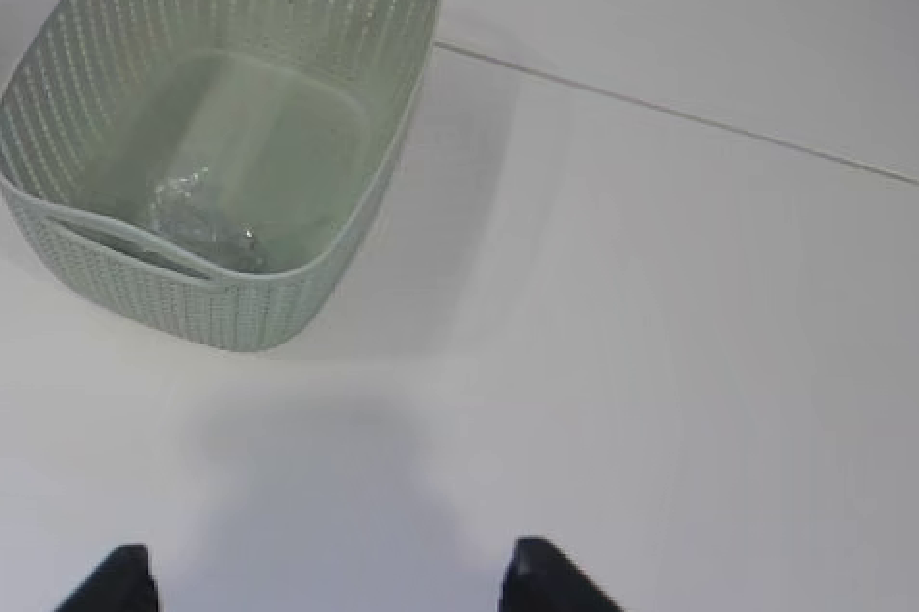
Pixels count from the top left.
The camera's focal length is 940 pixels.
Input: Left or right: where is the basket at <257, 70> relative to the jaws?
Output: Pretty sure it's left.
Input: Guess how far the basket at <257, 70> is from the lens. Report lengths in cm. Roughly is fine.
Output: 52 cm or so.
